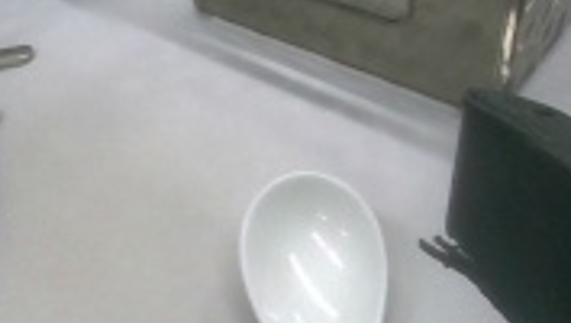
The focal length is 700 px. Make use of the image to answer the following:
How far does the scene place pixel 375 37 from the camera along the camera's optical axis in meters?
0.274

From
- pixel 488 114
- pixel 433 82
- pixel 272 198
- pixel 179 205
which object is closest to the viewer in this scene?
pixel 488 114

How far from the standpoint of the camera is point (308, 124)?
0.277 metres

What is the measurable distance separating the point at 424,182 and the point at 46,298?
13.3 centimetres

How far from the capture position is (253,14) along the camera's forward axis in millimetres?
310

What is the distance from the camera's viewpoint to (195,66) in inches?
12.04

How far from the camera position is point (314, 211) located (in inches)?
8.94

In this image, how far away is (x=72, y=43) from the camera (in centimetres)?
32.6

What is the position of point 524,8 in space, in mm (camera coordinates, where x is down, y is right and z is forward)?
(-51, 77, 243)

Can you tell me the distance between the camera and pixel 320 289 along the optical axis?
0.722 feet

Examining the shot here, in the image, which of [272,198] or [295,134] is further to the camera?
[295,134]

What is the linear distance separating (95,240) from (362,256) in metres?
0.091

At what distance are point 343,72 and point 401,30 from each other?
39 millimetres

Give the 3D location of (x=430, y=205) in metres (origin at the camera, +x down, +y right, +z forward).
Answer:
(0.014, 0.047, 0.248)

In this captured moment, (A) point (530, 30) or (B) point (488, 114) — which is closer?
(B) point (488, 114)

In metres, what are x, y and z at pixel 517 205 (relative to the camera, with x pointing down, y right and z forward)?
(0.005, 0.027, 0.092)

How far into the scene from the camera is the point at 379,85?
29.0 centimetres

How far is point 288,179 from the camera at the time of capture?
0.226 metres

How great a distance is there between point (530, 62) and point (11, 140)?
20.5 centimetres

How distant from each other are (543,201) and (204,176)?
18.4cm

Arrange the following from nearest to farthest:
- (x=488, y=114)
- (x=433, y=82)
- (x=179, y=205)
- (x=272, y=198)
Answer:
1. (x=488, y=114)
2. (x=272, y=198)
3. (x=179, y=205)
4. (x=433, y=82)

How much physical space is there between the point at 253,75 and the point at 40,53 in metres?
0.107
